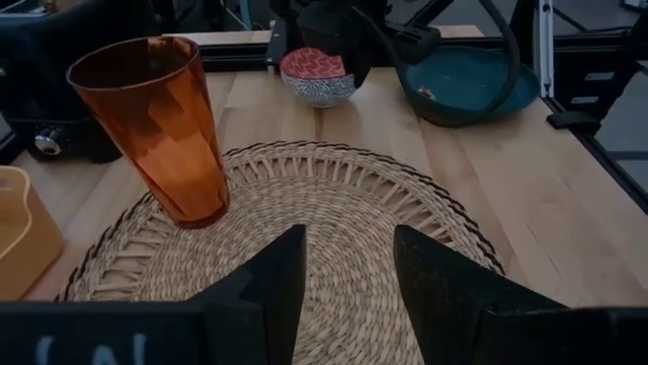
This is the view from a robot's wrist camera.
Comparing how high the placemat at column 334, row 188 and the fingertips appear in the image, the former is higher.
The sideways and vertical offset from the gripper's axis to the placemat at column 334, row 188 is 0.2 centimeters to the left and 7.0 centimeters down.
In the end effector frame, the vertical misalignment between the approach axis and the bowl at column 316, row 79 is 4.0 centimeters up.
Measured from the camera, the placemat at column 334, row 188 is 36.2 centimeters away.
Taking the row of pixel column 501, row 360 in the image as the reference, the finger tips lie above it.
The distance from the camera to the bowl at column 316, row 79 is 43.0 centimeters.
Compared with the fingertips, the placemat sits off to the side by 0.2 centimeters to the left.
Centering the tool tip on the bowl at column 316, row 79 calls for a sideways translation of 2.4 centimeters to the left.
